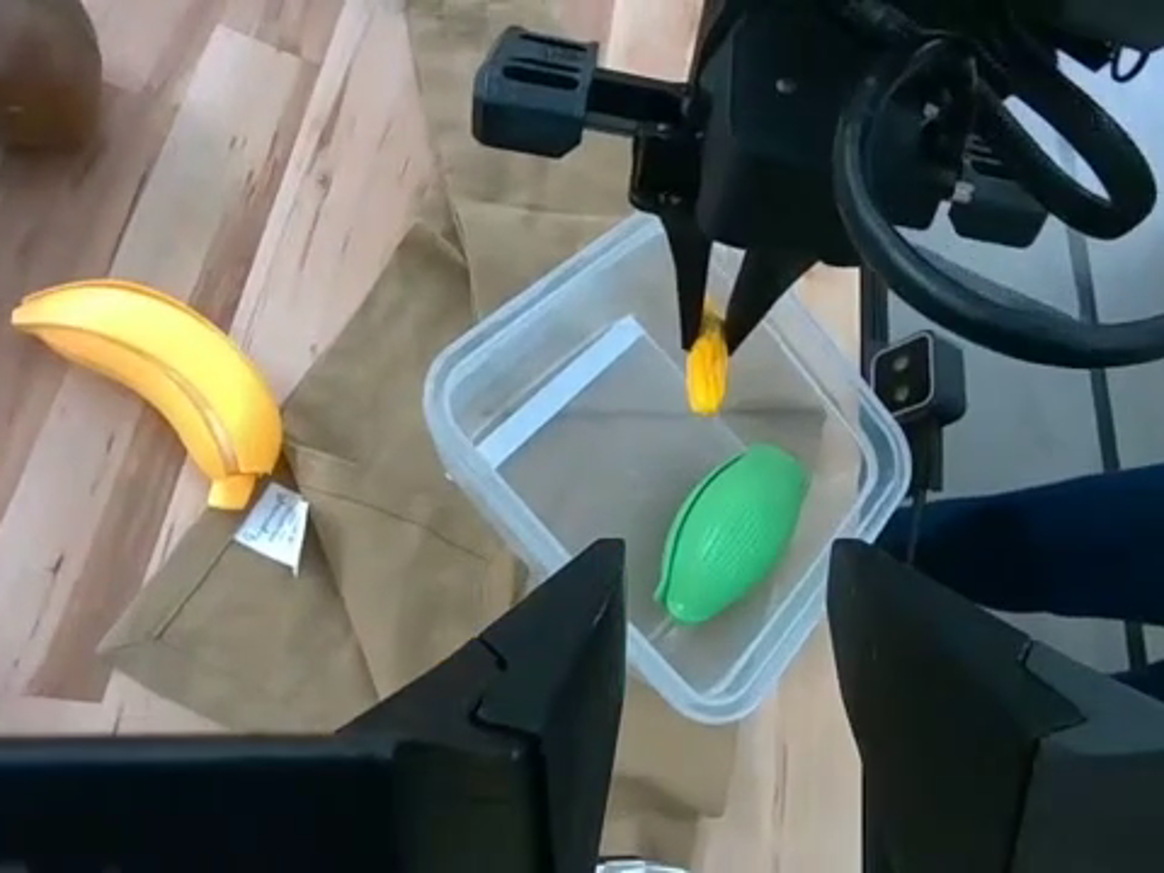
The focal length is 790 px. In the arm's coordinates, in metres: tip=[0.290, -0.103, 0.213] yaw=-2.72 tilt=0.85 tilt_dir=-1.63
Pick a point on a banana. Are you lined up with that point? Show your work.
Banana: at (112, 323)
Where the gripper would land, going straight down: (422, 690)
Gap right in the picture ≈ -0.122 m
Gap up in the picture ≈ 0.113 m
Picture right, in the arm's axes = (cos(yaw), sin(yaw)) = (cos(-2.72), sin(-2.72)) = (-0.912, -0.409)
Picture up, in the arm's axes = (-sin(yaw), cos(yaw)) = (0.409, -0.912)
Move = gap right × picture right + gap up × picture up = -0.122 × (-0.912, -0.409) + 0.113 × (0.409, -0.912) = (0.157, -0.053) m
New position = tip + move = (0.290, -0.103) + (0.157, -0.053) = (0.447, -0.156) m
Length of the move = √(0.157² + (-0.053)²) = 0.166 m
Lined up (within 0.02 m)? 0.166 ≥ 0.02, so no
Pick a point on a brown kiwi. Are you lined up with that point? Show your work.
Brown kiwi: at (10, 49)
Where the gripper would land, going straight down: (422, 690)
Gap right in the picture ≈ -0.166 m
Gap up in the picture ≈ 0.196 m
Picture right, in the arm's axes = (cos(yaw), sin(yaw)) = (cos(-2.72), sin(-2.72)) = (-0.912, -0.409)
Picture up, in the arm's axes = (-sin(yaw), cos(yaw)) = (0.409, -0.912)
Move = gap right × picture right + gap up × picture up = -0.166 × (-0.912, -0.409) + 0.196 × (0.409, -0.912) = (0.232, -0.111) m
New position = tip + move = (0.290, -0.103) + (0.232, -0.111) = (0.522, -0.214) m
Length of the move = √(0.232² + (-0.111)²) = 0.257 m
Lined up (within 0.02 m)? 0.257 ≥ 0.02, so no
